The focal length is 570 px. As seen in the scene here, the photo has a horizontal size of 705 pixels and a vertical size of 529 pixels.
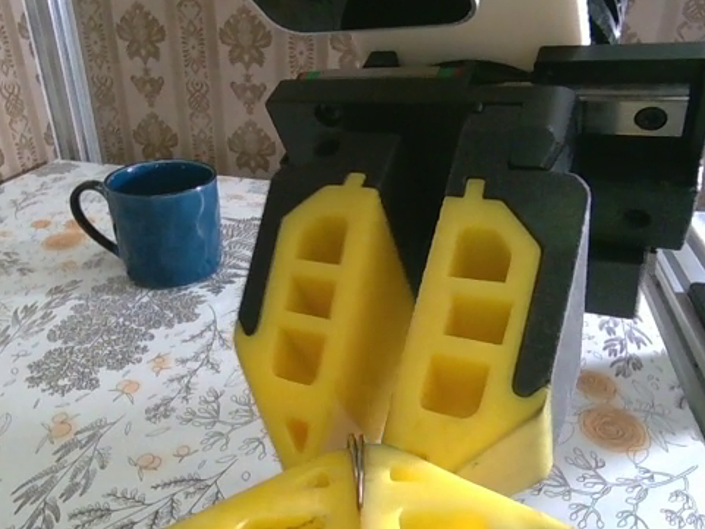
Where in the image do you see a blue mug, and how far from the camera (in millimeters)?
[163,223], 438 millimeters

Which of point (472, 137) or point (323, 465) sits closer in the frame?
point (323, 465)

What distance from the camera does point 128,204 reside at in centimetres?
43.0

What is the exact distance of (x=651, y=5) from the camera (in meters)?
0.569

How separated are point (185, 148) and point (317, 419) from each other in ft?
2.403

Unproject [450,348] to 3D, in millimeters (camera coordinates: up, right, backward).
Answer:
(-14, 17, -99)

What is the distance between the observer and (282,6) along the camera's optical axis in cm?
10.8

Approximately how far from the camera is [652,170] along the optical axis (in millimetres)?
122

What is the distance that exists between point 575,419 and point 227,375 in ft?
0.728

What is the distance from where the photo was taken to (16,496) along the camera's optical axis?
28.9cm

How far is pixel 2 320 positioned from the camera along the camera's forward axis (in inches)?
16.81

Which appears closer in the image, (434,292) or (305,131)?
(434,292)

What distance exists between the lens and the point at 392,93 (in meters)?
0.125

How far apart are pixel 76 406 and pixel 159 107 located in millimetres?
514

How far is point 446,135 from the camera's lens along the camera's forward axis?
124 millimetres

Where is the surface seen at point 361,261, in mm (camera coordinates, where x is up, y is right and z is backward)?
(1, 2, -112)

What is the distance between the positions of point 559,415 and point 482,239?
35mm
